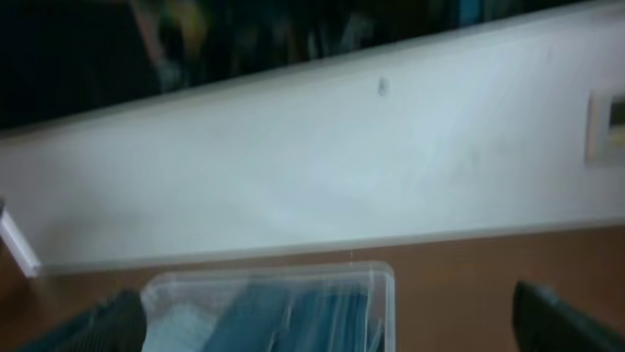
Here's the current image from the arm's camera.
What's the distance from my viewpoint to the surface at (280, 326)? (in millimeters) 435 millimeters
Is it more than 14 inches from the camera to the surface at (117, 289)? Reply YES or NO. YES
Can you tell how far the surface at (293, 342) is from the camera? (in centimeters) 40.9 centimeters
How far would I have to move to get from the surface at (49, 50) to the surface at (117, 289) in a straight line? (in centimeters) 56.1 centimeters
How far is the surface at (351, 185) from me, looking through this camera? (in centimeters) 75.5 centimeters
